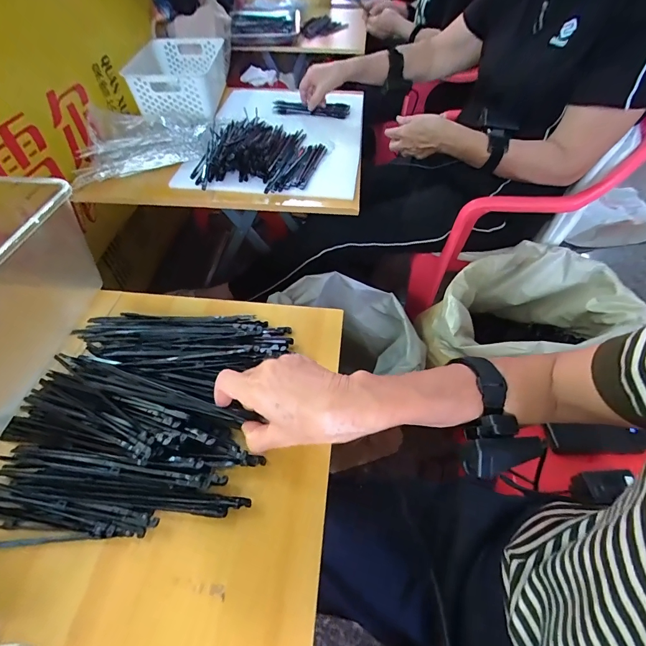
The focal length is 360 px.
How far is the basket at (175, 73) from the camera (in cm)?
94.4
